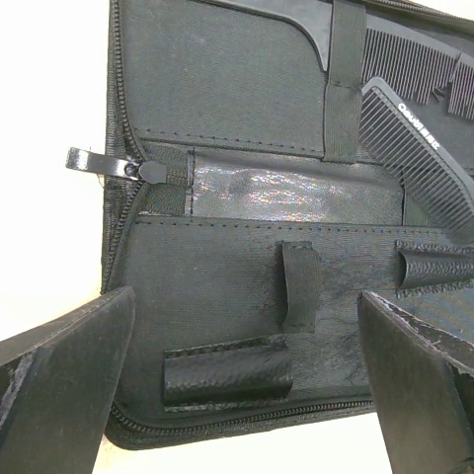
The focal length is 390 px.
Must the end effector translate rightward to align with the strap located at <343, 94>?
Yes
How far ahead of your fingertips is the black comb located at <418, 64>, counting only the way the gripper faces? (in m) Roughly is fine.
Approx. 0.13 m
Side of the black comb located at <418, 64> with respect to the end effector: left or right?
Right
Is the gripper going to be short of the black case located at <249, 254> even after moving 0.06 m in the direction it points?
No
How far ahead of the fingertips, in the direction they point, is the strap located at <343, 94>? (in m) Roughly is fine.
Approx. 0.10 m
